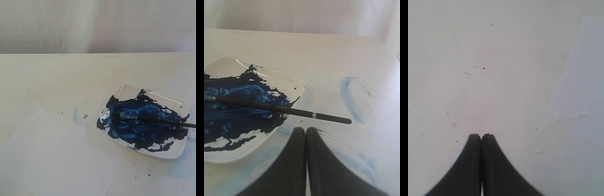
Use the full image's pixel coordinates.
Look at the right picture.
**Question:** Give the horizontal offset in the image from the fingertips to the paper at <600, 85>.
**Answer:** 15 centimetres to the right

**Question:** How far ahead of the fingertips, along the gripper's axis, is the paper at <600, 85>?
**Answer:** 16 centimetres

